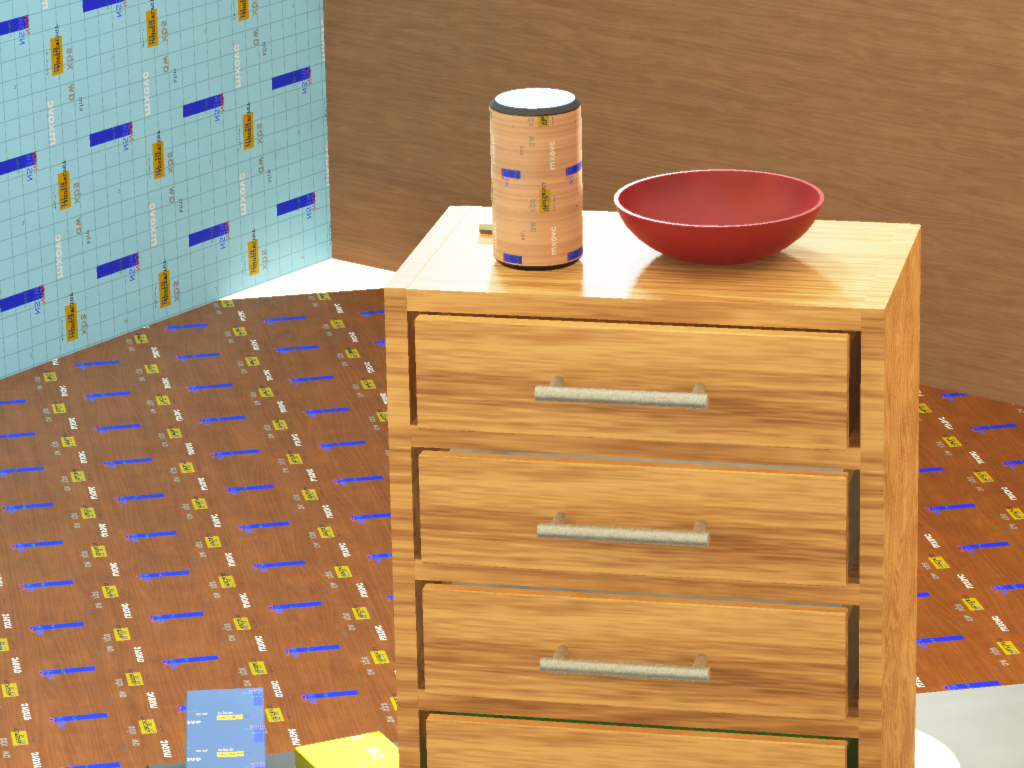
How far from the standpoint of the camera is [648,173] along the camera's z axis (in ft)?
25.306

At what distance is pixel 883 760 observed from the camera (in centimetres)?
309.5

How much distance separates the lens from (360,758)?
11.501 feet

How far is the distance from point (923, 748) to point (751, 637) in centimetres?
52.7

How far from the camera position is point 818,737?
3293mm

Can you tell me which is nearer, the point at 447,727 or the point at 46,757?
the point at 447,727

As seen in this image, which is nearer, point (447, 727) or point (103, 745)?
point (447, 727)

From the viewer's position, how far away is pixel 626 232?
3.167 metres

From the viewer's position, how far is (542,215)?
3060mm

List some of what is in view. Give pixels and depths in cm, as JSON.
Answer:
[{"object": "can", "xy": [536, 179], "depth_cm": 305.1}]

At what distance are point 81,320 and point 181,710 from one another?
5.726 feet

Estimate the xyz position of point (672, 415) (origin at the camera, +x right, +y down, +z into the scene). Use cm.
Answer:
(11.4, 2.2, 301.7)

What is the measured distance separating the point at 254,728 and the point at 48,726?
2638 mm

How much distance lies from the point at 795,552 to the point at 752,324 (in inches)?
6.67

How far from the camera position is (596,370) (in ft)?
9.903

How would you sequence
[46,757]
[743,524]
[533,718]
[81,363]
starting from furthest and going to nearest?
[81,363] > [46,757] > [533,718] > [743,524]

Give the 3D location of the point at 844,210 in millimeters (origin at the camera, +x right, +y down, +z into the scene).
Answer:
(585, -305, 7459)

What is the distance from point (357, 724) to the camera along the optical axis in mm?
6050
